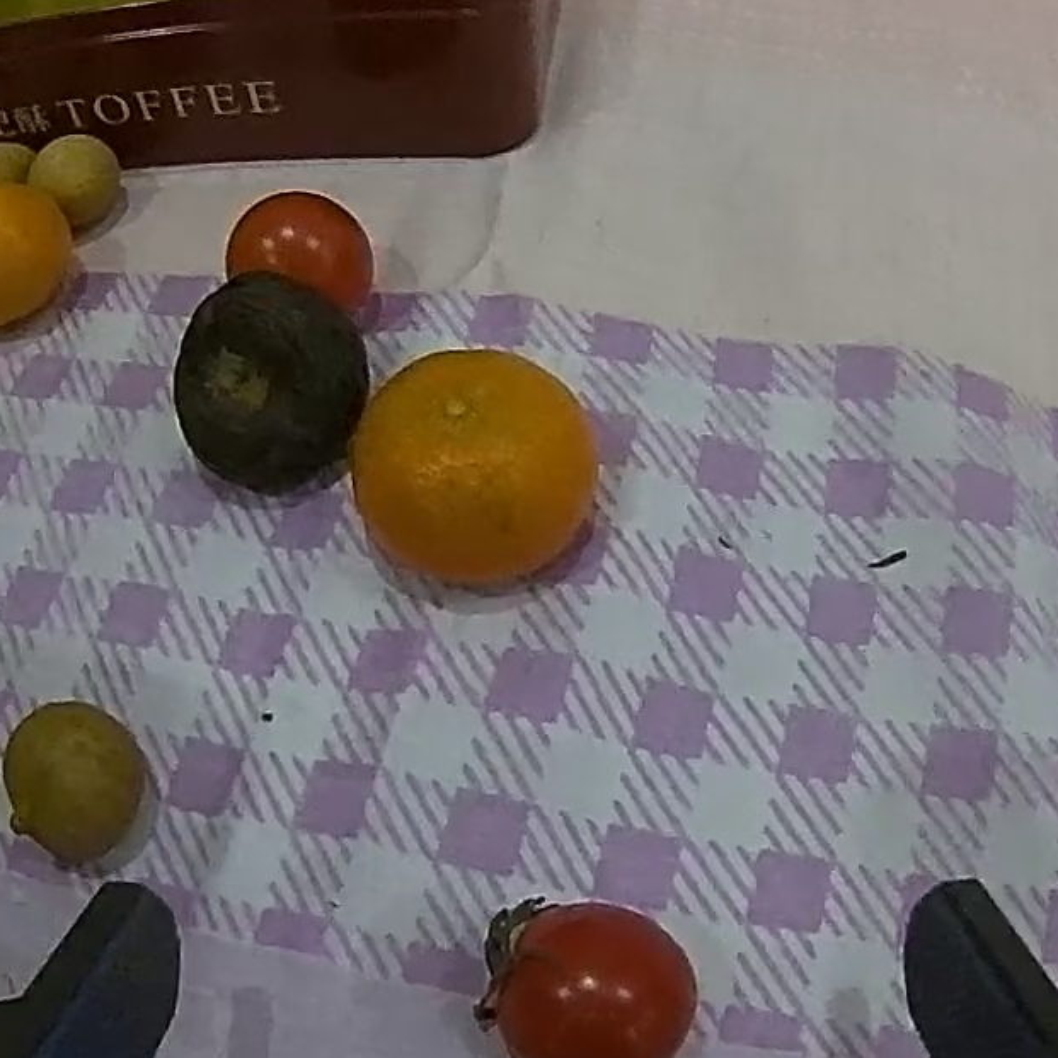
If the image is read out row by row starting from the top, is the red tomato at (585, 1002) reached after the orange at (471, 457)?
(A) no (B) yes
B
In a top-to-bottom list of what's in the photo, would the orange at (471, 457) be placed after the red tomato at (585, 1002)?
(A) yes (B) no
B
